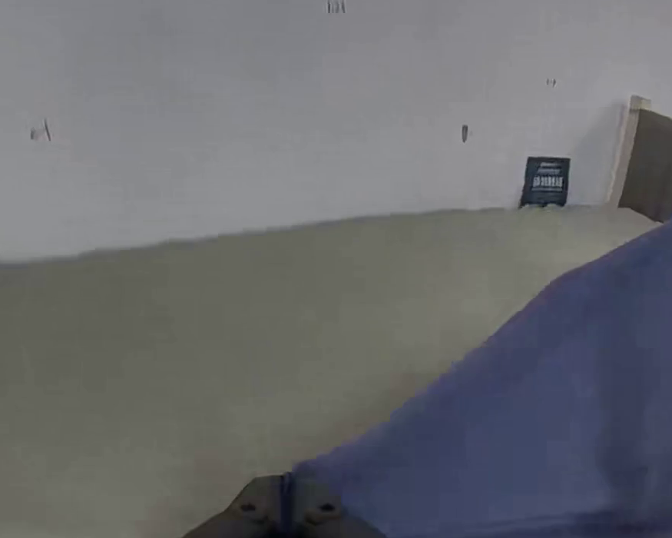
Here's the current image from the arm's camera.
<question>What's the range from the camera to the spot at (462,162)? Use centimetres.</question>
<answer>107.4 centimetres</answer>
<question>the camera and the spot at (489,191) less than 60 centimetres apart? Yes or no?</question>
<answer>no</answer>
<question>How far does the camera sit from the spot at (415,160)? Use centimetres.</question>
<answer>103.3 centimetres</answer>
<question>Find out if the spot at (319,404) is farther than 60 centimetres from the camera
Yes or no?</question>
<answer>no</answer>
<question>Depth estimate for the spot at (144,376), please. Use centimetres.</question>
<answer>52.3 centimetres</answer>
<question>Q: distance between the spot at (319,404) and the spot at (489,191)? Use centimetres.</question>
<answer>86.2 centimetres</answer>
